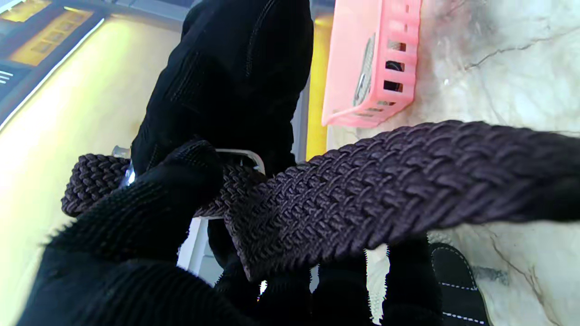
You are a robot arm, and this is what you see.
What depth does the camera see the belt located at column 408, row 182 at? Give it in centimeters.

About 6 cm.

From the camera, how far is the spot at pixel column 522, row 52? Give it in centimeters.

About 17 cm.

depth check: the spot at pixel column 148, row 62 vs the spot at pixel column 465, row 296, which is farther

The spot at pixel column 148, row 62.

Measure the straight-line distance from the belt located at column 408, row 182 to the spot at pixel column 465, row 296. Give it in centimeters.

About 16 cm.

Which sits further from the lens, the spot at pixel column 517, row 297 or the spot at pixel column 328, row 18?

The spot at pixel column 328, row 18.

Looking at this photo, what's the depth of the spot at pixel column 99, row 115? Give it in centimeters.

About 49 cm.

